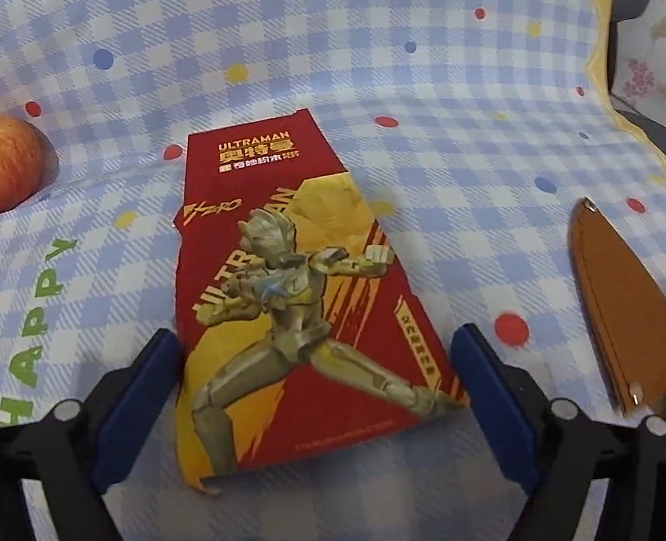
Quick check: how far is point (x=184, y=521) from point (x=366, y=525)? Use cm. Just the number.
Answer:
5.3
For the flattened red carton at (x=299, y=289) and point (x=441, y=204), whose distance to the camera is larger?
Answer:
point (x=441, y=204)
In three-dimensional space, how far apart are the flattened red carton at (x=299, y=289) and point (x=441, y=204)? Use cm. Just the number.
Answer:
8.4
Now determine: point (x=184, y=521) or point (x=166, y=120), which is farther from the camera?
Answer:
point (x=166, y=120)
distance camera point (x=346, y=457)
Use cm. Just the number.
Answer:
10.0
